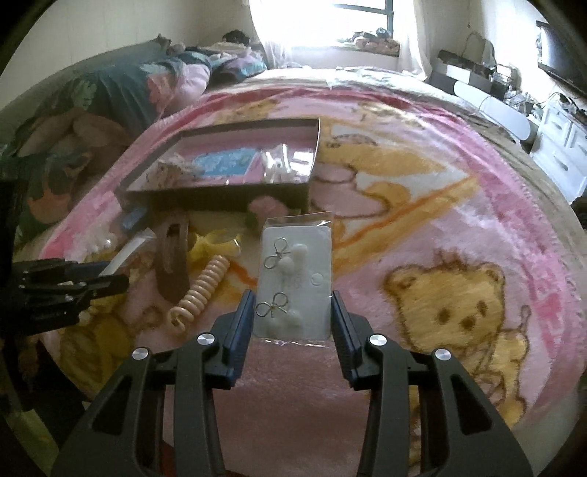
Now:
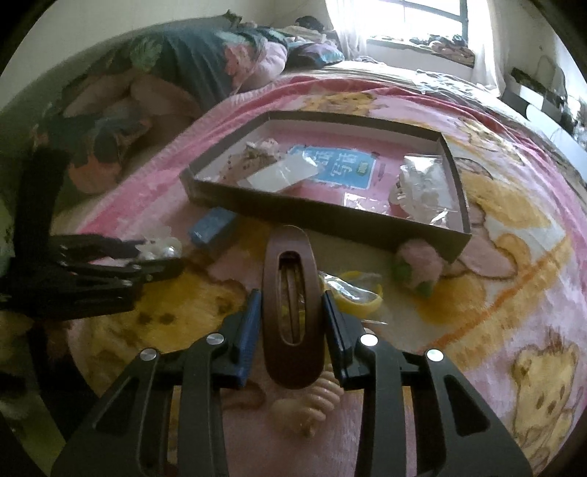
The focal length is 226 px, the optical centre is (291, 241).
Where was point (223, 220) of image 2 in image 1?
[141, 213]
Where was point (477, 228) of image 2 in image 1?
[346, 183]
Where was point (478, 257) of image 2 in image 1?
[341, 203]
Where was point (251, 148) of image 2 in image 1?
[161, 163]
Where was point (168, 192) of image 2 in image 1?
[108, 207]
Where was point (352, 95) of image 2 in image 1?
[258, 103]
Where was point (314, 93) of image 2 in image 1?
[226, 108]
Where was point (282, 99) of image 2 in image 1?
[198, 118]
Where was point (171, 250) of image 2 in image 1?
[108, 241]
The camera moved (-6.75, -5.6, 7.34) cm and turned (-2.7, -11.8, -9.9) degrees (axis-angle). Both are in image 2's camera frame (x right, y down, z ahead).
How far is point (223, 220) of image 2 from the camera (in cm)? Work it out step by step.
Match in image 1: (141, 213)
Lens distortion: too large to triangulate
Depth ≈ 19.2 cm
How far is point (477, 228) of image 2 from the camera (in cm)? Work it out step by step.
Match in image 1: (346, 183)
Lens distortion: too large to triangulate
Depth ≈ 18.7 cm
